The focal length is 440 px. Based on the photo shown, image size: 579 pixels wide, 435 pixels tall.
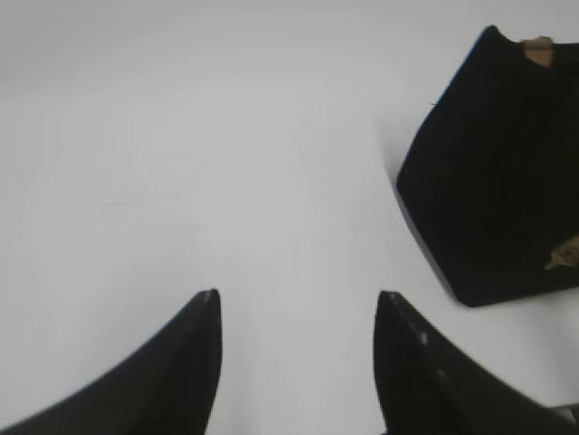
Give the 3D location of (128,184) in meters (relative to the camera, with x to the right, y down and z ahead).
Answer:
(-0.129, -0.016, 0.353)

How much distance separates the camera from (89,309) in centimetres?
28.7

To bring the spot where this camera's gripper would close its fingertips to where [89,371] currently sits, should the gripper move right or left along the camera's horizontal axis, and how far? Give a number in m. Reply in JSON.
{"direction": "left", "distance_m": 0.122}

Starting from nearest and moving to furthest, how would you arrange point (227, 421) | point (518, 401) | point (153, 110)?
point (518, 401), point (227, 421), point (153, 110)

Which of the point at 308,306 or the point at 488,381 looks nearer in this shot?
the point at 488,381

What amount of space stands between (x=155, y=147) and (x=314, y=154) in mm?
136

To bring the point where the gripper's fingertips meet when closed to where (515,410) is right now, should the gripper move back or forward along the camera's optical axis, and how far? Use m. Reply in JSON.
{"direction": "back", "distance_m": 0.051}

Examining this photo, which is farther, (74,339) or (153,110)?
(153,110)

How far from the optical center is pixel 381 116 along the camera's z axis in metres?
0.418

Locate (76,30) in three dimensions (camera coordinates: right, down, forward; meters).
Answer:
(-0.236, -0.191, 0.490)

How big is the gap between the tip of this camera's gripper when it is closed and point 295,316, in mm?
174

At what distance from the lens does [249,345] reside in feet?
0.908

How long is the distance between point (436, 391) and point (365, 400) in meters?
0.202

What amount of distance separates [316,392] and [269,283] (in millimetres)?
77

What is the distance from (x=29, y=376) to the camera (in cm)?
26.0

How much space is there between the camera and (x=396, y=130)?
40.6 cm

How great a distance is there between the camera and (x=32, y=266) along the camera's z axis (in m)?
0.304

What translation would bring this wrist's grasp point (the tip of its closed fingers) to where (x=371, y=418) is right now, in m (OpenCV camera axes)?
(0.043, 0.089, 0.135)

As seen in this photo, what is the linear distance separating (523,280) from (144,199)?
10.76 inches

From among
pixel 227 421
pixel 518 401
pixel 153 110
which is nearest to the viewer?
pixel 518 401

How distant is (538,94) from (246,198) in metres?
0.209

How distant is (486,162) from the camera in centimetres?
26.2

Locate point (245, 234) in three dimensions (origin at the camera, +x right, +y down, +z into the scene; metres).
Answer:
(-0.034, 0.022, 0.328)

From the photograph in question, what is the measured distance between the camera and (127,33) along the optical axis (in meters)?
0.490

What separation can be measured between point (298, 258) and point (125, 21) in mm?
366

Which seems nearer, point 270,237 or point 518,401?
point 518,401

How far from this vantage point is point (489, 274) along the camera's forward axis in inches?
11.27
